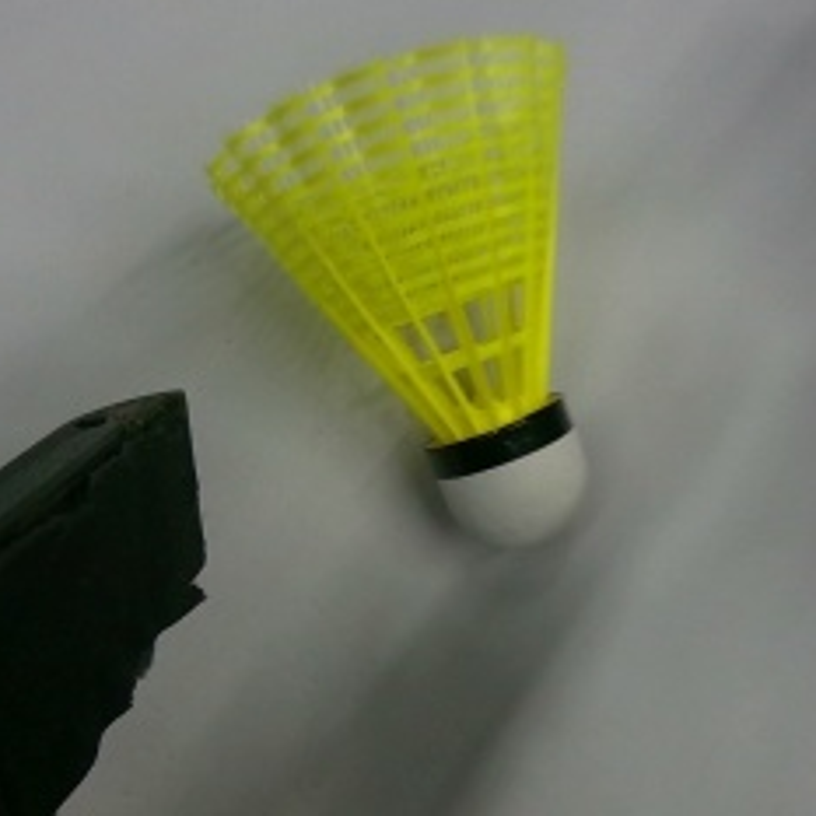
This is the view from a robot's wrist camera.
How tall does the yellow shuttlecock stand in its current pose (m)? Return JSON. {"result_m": 0.059}
